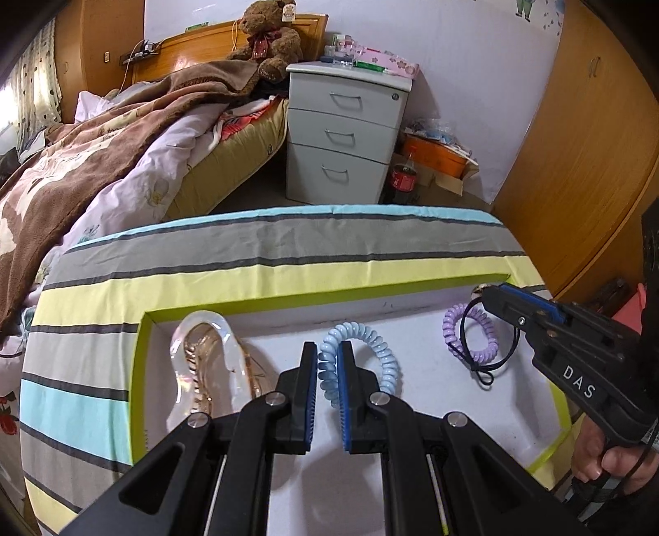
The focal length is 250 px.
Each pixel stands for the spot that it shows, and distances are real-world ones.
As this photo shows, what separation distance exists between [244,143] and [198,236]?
0.60 metres

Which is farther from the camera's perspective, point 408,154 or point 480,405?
point 408,154

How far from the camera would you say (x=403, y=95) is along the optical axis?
0.58 meters

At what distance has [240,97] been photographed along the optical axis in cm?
64.9

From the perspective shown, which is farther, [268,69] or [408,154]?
[408,154]

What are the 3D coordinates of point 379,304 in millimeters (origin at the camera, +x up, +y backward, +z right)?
(-14, -165, 35)

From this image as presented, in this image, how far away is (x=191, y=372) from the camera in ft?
0.35

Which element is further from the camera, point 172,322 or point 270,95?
point 270,95

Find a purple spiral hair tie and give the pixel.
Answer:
(451,330)

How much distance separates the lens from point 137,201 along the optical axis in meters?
0.35

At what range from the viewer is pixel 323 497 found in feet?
0.34

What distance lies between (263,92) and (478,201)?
3.914 feet

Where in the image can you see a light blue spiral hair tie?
[382, 354]

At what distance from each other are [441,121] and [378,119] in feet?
1.56

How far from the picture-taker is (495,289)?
14.6 centimetres

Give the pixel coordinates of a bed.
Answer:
(103, 156)

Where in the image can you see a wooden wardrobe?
(577, 144)

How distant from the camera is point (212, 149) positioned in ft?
1.82

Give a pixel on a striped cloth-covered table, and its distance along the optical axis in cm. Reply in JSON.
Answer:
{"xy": [288, 243], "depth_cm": 20.9}

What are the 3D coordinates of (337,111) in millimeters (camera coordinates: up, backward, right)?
(562, -688, 38)

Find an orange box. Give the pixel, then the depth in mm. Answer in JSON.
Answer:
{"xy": [436, 154], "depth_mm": 893}

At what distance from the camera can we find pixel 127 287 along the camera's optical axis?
0.540 ft

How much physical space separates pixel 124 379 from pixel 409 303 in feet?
0.69
